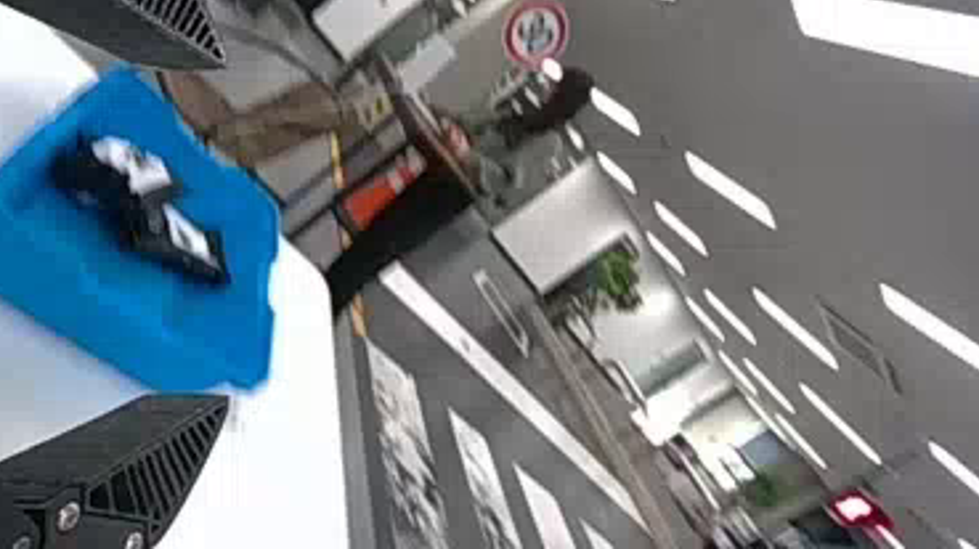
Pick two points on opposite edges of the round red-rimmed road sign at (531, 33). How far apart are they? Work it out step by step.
Actual span ≈ 43.7 cm
Edges: (505, 33), (569, 33)
Apparent span = 569 - 505 = 64 px
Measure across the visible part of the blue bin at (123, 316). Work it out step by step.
Actual span ≈ 24.0 cm
Edges: (21, 148), (267, 370)
Apparent span = √((267 - 21)² + (370 - 148)²) = 331 px
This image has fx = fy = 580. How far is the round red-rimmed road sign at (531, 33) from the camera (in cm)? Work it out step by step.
Depth = focal length · actual span / apparent span = 580 · 43.7 / 64 = 396.0 cm
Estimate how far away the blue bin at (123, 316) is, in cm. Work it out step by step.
Depth = focal length · actual span / apparent span = 580 · 24.0 / 331 = 42.1 cm
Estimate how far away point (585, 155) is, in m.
7.78
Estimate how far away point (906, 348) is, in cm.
406.5
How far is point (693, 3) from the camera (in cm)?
364.2
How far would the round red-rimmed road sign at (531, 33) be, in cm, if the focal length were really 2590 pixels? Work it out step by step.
Depth = focal length · actual span / apparent span = 2590 · 43.7 / 64 = 1768.5 cm
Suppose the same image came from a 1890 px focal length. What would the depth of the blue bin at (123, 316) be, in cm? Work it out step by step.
Depth = focal length · actual span / apparent span = 1890 · 24.0 / 331 = 137.0 cm
